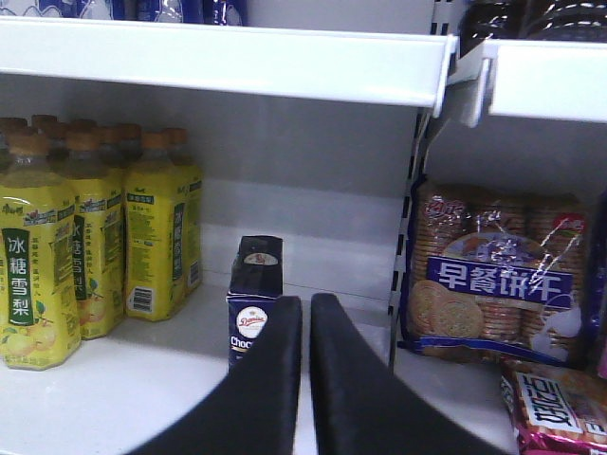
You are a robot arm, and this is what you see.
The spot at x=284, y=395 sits 7.3 centimetres from the camera.
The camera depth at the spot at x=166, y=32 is 22.6 centimetres.
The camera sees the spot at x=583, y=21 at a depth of 29.6 centimetres.
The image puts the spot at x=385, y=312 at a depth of 61.6 centimetres.
